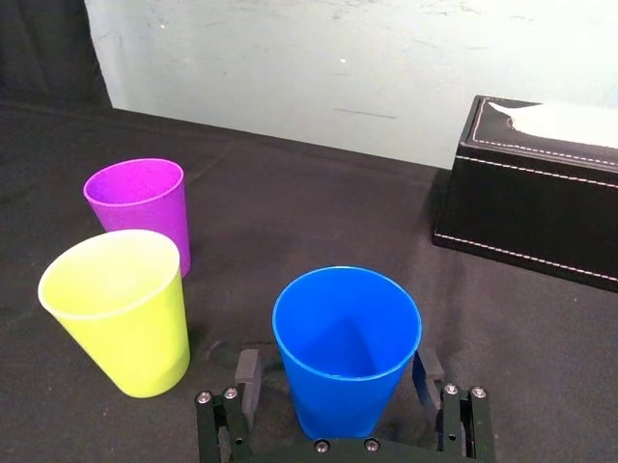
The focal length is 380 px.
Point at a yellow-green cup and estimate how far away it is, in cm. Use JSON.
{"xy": [112, 289], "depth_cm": 21.2}
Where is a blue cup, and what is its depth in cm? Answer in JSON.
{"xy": [346, 323], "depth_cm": 20.1}
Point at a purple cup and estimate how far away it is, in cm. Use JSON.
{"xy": [136, 193], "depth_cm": 28.5}
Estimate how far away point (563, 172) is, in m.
0.26
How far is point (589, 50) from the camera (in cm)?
53.2
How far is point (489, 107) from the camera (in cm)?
33.3
